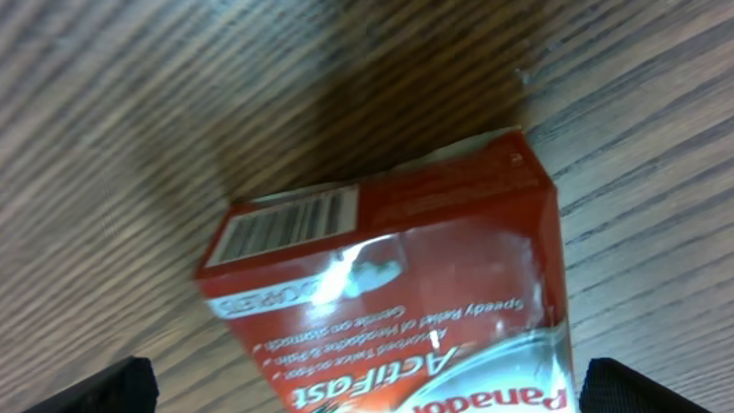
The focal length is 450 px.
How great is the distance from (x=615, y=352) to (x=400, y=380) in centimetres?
8.5

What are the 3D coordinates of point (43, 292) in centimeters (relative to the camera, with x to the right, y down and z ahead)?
(-9.5, 2.5, 12.9)

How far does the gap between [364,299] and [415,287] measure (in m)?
0.010

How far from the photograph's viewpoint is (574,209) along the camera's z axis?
11.3 centimetres

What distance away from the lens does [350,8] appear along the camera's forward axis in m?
0.087

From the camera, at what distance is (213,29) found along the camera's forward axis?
8.9cm

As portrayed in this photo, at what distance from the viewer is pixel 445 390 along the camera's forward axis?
10.7 centimetres

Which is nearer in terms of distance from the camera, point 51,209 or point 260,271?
point 260,271

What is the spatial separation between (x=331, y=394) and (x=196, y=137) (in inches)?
2.64

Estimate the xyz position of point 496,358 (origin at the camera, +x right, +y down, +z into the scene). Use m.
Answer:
(0.029, 0.034, 0.101)

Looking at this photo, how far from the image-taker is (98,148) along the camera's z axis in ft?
0.338

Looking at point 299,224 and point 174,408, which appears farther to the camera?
point 174,408

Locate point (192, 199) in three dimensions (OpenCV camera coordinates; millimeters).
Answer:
(-43, -2, 111)

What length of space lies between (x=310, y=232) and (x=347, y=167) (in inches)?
0.91

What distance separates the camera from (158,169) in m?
0.106

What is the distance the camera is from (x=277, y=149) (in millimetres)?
103

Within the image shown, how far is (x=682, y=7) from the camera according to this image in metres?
0.087

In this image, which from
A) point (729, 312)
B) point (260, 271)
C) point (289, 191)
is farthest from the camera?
point (729, 312)

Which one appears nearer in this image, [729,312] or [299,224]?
[299,224]

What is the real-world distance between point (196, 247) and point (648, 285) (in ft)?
0.419

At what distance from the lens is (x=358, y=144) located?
0.338ft

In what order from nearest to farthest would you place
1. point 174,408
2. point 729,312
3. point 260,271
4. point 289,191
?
point 260,271 < point 289,191 < point 729,312 < point 174,408

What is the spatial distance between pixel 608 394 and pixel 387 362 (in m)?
0.044
